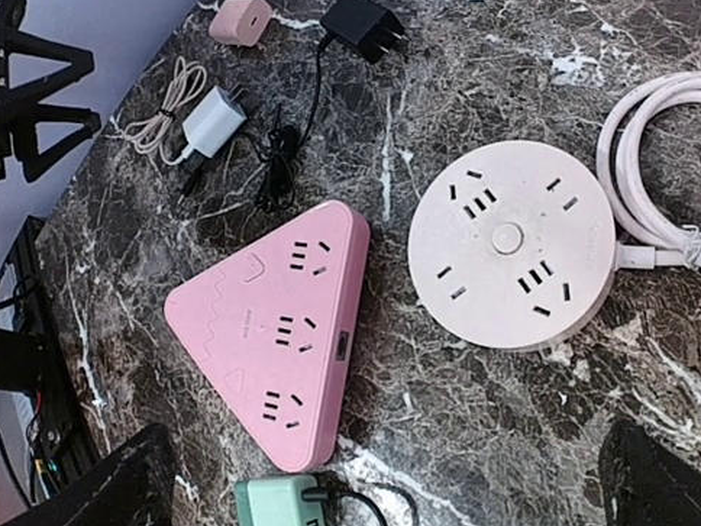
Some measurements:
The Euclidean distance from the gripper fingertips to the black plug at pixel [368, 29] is 275 mm.
